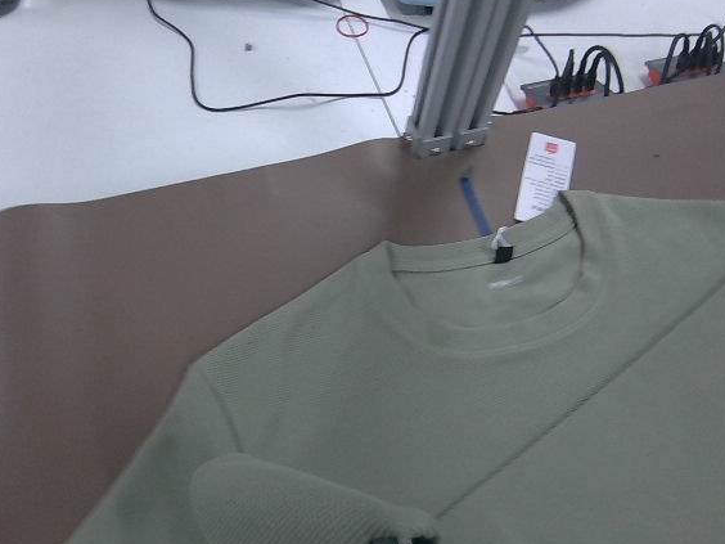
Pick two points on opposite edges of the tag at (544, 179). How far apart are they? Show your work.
Actual size ≈ 4.1 cm
Endpoints: (522, 175), (568, 184)
Size in pixels = √((568 − 522)² + (184 − 175)²) = 47 px
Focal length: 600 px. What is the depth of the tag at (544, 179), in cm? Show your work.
Distance = focal length × actual size / size in pixels = 600 × 4.1 / 47 = 52.3 cm
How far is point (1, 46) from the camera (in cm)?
70.4
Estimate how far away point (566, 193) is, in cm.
50.6
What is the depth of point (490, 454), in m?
0.394
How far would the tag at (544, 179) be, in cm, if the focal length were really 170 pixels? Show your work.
Distance = focal length × actual size / size in pixels = 170 × 4.1 / 47 = 14.8 cm
